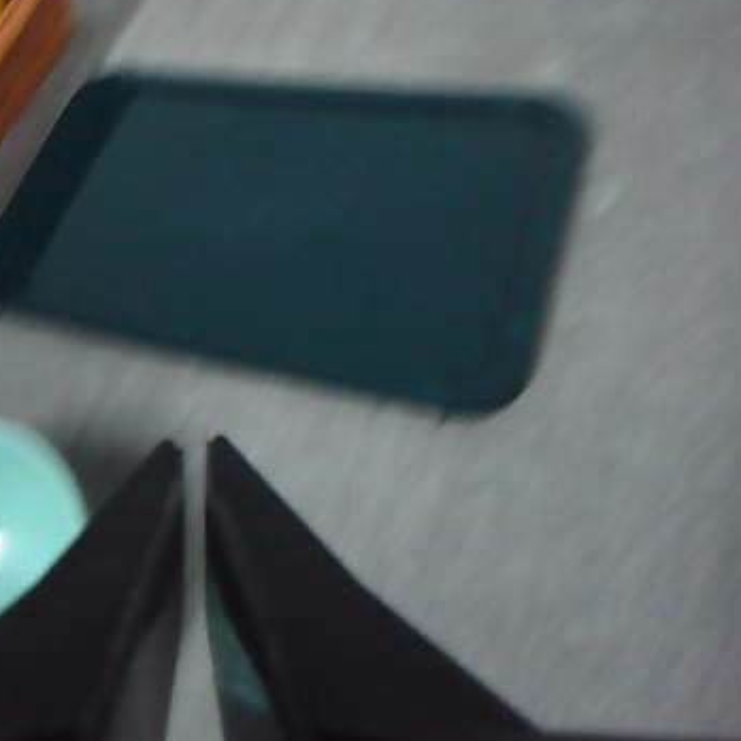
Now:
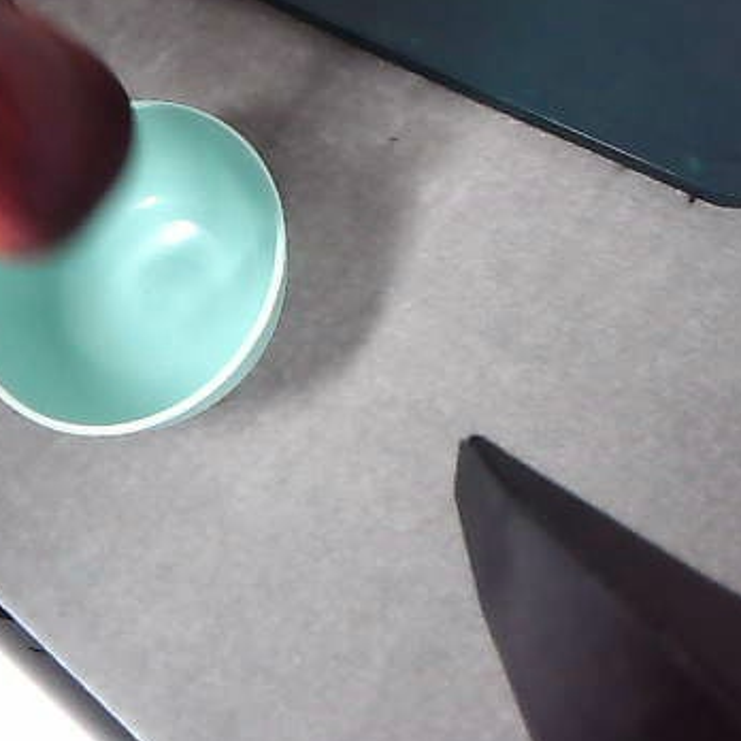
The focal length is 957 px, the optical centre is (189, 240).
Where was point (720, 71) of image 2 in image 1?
[437, 305]
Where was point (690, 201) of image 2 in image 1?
[444, 418]
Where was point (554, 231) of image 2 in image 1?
[340, 470]
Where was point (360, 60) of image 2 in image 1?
[149, 355]
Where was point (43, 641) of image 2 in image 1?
out of view
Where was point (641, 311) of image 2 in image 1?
[430, 527]
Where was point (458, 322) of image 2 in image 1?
hidden
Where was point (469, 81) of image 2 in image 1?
[239, 354]
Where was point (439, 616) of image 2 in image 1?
out of view
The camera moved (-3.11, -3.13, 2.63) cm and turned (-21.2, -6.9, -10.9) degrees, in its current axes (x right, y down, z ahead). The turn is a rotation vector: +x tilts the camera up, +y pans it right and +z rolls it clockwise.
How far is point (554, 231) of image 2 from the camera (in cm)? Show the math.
Match in image 1: (340, 470)
Lens distortion: small
With the camera's turn undone = (340, 470) rotated by (21.2, 6.9, 10.9) degrees = (443, 149)
Shift in x = 443 − 554 = -111 px
Pixels from centre = 443 − 189 = 254 px
Depth = (focal length × move right − pixels from centre × move ahead) ÷ shift = (957 × (-3.11) − 254 × 2.63) ÷ (-111) = (-2976.27 − 668.02) ÷ (-111) = -3644.29 ÷ (-111) = 32.8 cm
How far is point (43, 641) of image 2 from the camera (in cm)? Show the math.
Match in image 1: out of view, so can't triangulate
Depth by eye ≈ 34.5 cm
